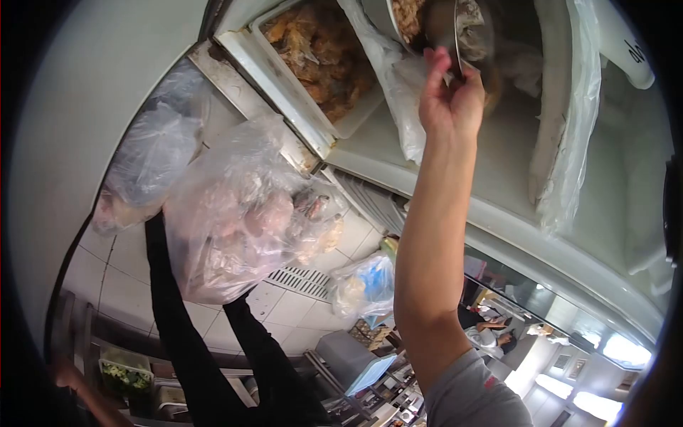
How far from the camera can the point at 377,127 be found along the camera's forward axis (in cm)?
55.5

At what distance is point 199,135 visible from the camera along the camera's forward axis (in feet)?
1.681

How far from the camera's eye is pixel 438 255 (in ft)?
0.756

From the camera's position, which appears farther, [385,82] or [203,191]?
[203,191]

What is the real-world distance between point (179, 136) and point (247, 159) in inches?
8.28

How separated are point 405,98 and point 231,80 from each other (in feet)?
1.472

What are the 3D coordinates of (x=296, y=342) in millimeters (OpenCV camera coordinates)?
(-380, 1014, 1439)

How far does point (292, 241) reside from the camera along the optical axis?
87.7 centimetres

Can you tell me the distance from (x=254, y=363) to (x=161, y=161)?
0.671 meters

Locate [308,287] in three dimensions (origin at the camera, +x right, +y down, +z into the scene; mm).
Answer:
(-234, 476, 1288)

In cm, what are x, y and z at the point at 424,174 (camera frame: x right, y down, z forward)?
(8.5, -4.0, 22.6)

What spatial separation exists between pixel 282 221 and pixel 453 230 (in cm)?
68.0

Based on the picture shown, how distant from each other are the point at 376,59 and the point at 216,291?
779mm

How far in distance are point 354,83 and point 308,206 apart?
53.1cm

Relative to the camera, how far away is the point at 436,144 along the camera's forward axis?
0.211m

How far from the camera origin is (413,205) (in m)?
0.243

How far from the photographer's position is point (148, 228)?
50.5 cm

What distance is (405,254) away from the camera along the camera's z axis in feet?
0.840

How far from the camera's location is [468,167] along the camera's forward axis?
20.5 centimetres
